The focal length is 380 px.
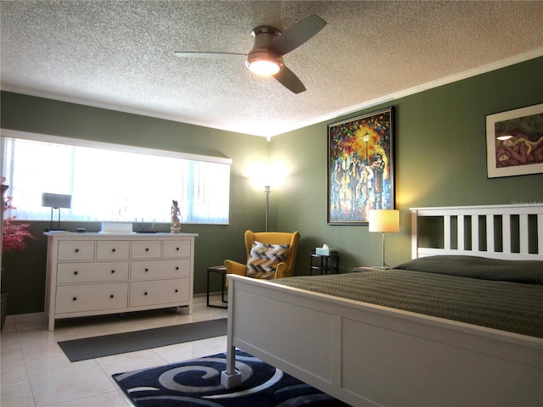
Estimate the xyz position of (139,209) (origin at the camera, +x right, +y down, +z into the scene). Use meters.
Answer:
(-1.60, 0.08, 4.60)

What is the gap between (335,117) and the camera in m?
4.69

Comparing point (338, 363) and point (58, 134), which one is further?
point (58, 134)

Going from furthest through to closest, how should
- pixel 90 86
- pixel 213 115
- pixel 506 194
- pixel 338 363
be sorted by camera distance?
pixel 213 115, pixel 90 86, pixel 506 194, pixel 338 363

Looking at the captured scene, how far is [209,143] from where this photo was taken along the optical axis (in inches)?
205

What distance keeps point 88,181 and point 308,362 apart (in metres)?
3.49

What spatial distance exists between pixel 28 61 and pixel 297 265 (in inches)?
146

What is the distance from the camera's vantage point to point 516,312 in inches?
56.5

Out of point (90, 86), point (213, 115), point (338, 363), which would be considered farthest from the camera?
point (213, 115)

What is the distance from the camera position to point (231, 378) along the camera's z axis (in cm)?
237

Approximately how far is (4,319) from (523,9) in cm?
483

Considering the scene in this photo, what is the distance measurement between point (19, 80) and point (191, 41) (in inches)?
80.5

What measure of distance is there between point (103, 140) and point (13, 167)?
94 cm

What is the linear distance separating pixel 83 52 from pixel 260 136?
2.97 metres

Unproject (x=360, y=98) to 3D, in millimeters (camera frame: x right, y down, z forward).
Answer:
(967, -1143, 4148)

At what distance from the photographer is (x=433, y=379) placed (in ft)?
4.26

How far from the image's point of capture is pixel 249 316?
2301 millimetres

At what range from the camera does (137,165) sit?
15.2 ft

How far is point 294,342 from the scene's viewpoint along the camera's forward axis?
6.24ft

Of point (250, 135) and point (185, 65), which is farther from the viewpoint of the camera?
point (250, 135)

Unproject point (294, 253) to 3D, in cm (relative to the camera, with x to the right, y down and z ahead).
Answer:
(29, 61, 470)

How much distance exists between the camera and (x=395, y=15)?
8.21 ft

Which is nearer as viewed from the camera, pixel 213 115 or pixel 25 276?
pixel 25 276
